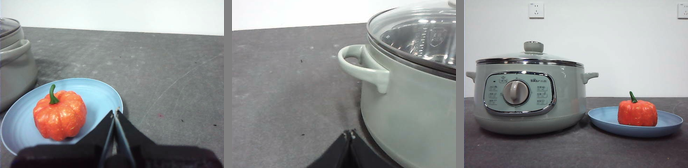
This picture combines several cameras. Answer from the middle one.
- Euclidean the steamer at (417, 107)–the point at (249, 102): 289 mm.
- Euclidean the point at (441, 89)–the point at (355, 81): 261 mm.
- Euclidean the point at (319, 128)–the point at (348, 40): 357 mm.
